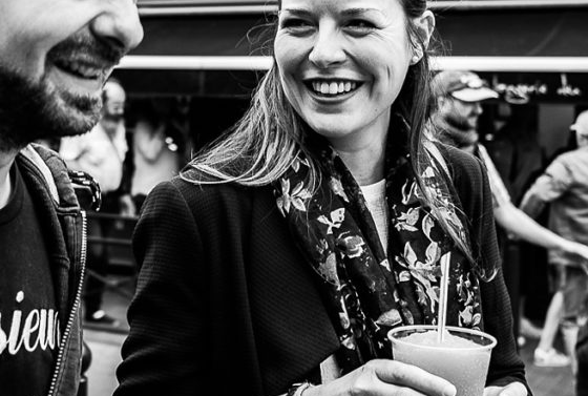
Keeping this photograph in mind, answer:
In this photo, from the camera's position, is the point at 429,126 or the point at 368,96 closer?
the point at 368,96

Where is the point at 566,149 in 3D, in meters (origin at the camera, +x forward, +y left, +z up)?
(8.27, -2.33, 0.42)

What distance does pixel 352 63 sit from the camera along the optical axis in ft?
5.96

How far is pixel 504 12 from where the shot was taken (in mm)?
8998

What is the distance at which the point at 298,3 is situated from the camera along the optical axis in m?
1.82

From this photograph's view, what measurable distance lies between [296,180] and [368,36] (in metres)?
0.31

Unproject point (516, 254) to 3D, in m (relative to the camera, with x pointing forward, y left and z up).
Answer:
(7.60, -1.74, -0.44)

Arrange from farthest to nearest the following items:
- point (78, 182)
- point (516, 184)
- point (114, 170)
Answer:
point (516, 184), point (114, 170), point (78, 182)

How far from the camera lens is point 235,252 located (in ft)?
5.68

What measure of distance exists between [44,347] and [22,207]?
8.8 inches

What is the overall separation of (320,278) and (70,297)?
47cm

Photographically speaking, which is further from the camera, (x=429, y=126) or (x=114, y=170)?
(x=114, y=170)

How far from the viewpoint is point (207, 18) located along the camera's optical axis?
1003cm

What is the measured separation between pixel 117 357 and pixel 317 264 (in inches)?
210

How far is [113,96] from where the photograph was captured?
7286 millimetres

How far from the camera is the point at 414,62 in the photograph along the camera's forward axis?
207cm

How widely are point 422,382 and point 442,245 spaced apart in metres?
0.55

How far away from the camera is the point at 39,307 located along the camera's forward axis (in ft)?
4.75

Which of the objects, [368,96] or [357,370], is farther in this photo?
[368,96]

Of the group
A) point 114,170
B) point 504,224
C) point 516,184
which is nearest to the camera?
point 504,224

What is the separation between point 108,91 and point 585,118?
3.53 metres

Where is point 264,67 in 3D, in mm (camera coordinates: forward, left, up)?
(7179, 230, 1005)

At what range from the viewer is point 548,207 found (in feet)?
30.4
